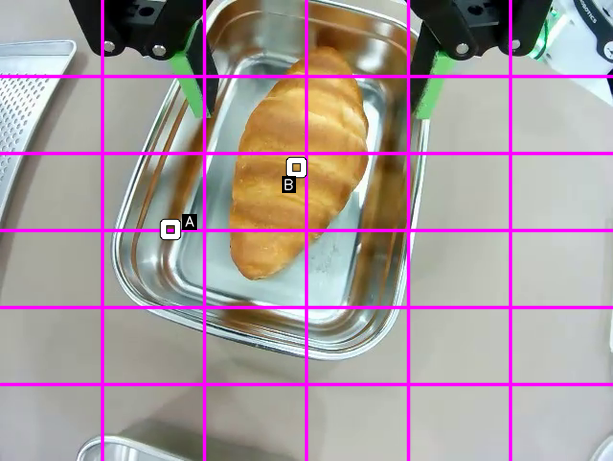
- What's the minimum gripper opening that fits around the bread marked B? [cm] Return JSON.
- {"estimate_cm": 6.6}
